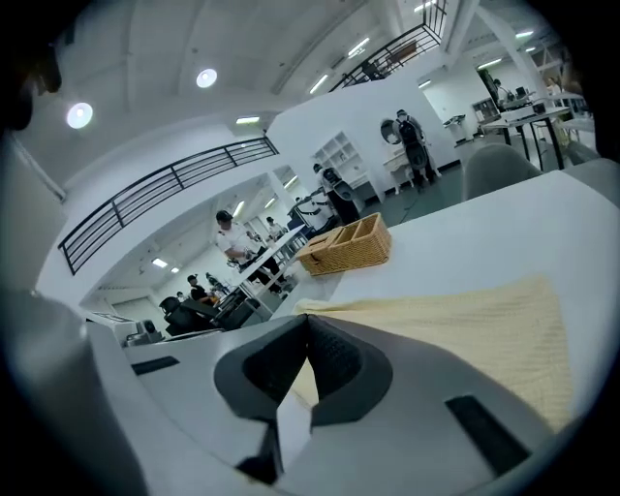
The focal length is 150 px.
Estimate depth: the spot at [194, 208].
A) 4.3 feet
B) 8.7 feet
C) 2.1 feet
B) 8.7 feet
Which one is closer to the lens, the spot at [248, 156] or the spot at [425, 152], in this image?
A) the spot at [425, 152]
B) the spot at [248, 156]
A) the spot at [425, 152]
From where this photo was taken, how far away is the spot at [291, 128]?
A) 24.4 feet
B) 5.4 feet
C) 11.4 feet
C) 11.4 feet
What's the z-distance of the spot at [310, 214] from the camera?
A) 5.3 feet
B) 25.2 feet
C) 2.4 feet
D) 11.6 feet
D) 11.6 feet
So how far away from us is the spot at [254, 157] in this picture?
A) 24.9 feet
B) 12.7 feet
B) 12.7 feet
